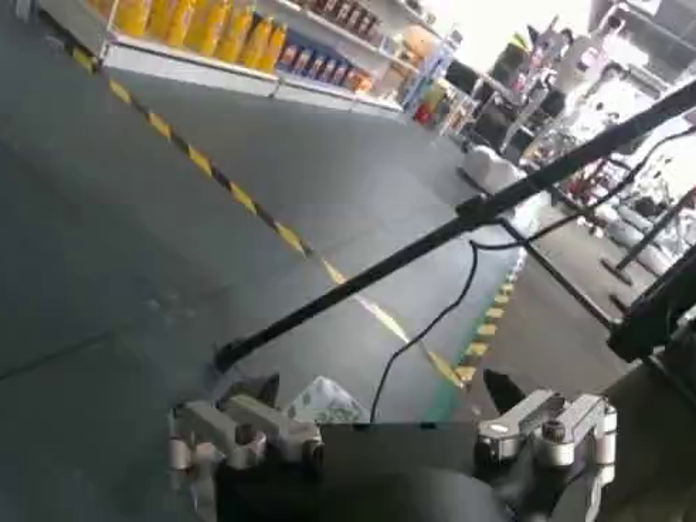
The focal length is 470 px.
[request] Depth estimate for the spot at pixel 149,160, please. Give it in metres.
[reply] roughly 1.186 m
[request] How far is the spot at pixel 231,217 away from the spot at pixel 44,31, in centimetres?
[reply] roughly 90.3 cm
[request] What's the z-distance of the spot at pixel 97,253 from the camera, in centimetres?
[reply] roughly 82.8 cm
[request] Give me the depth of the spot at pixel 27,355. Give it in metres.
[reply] roughly 0.611 m
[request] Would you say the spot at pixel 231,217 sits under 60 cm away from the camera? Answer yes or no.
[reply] no
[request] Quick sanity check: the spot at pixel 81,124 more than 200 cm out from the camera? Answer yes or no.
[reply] no
